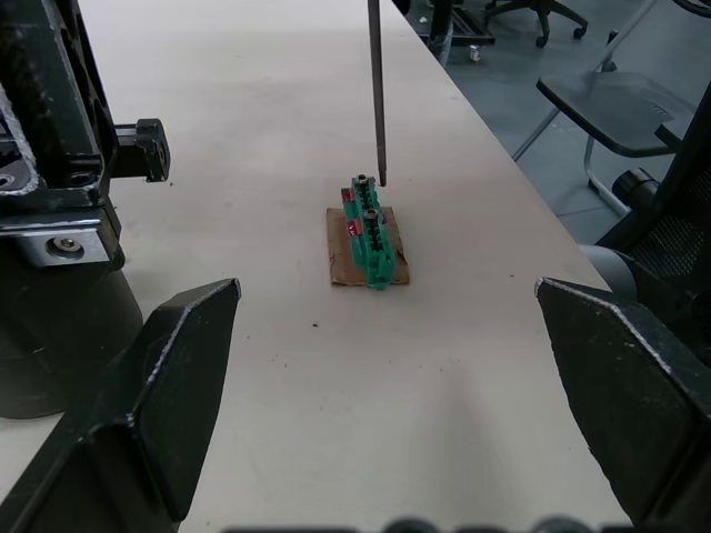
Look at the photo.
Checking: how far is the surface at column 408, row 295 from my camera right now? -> 153 mm or so.
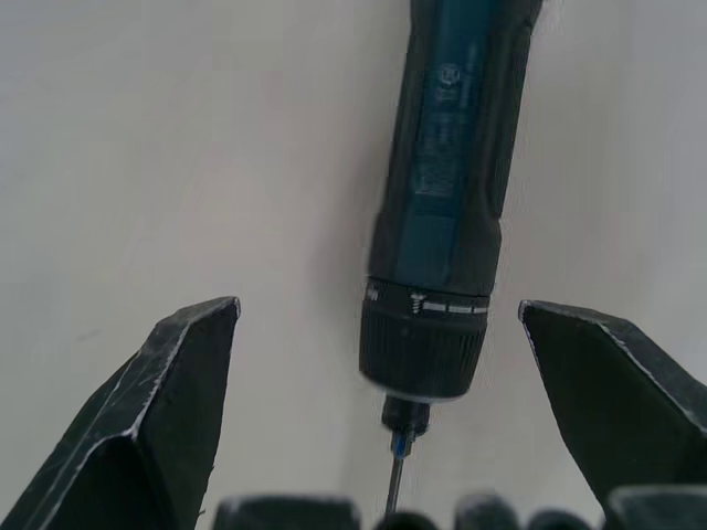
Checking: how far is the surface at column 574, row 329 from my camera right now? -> 85 mm or so.
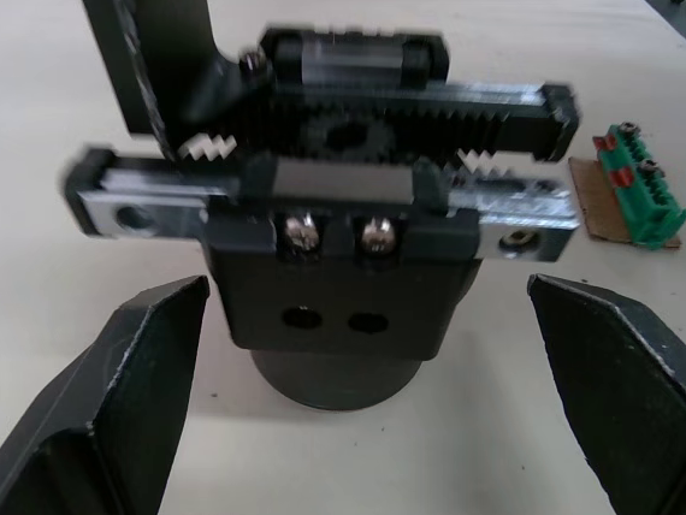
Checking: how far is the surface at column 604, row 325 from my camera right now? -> 76 mm or so.
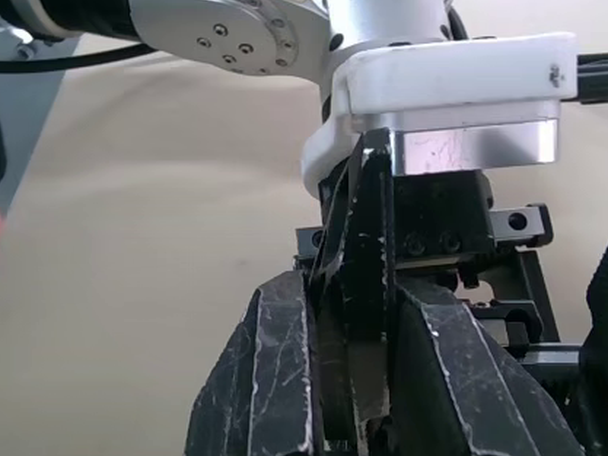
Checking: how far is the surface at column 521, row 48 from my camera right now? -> 113 mm or so.
